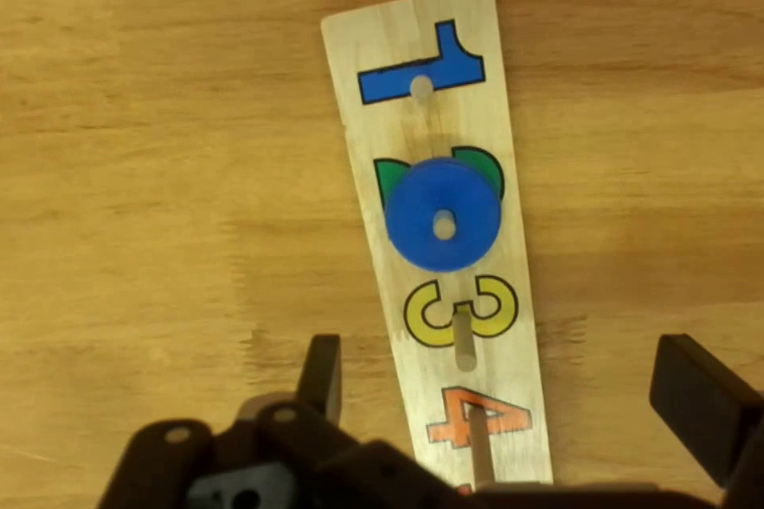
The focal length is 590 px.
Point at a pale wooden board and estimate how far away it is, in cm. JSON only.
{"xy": [379, 37], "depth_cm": 18.6}
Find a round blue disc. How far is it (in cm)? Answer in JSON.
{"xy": [443, 185], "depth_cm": 19.0}
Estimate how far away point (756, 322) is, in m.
0.221
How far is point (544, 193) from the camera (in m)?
0.207
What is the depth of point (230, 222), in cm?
21.6
